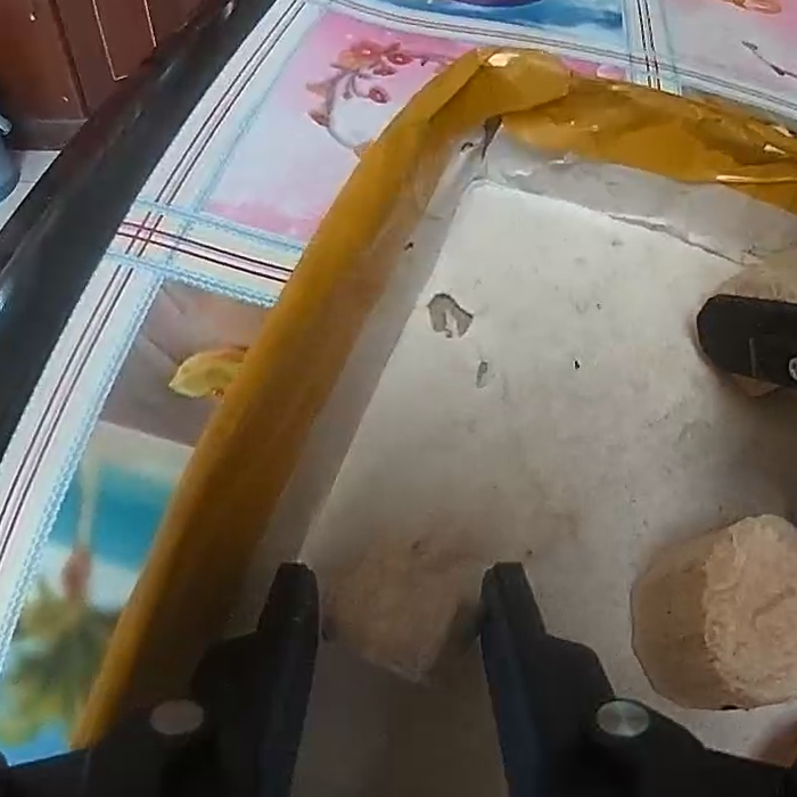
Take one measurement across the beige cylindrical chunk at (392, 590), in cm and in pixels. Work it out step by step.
Physical size ≈ 2.1 cm
Edge pixels: (346, 562), (456, 629)
Size in the image = √((456 - 346)² + (629 - 562)²) = 129 px
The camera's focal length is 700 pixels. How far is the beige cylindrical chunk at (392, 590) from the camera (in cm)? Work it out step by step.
Depth = focal length × physical size / size in the image = 700 × 2.1 / 129 = 11.4 cm
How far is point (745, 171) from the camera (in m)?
0.160
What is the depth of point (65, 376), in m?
0.159
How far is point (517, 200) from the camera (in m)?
0.185
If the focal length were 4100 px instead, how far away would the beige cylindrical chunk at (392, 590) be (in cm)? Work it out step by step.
Depth = focal length × physical size / size in the image = 4100 × 2.1 / 129 = 66.7 cm
